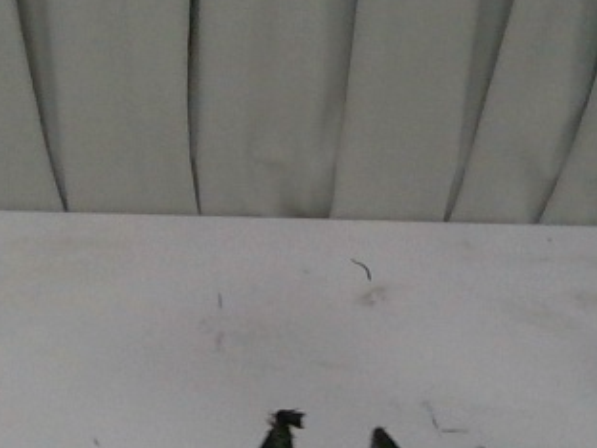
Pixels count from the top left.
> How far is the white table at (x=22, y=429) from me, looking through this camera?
450mm.
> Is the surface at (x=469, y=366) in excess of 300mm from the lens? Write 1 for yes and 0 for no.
1
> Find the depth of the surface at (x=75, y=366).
507mm.
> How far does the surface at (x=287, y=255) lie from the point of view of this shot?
649mm.
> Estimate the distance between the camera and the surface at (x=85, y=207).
695mm.
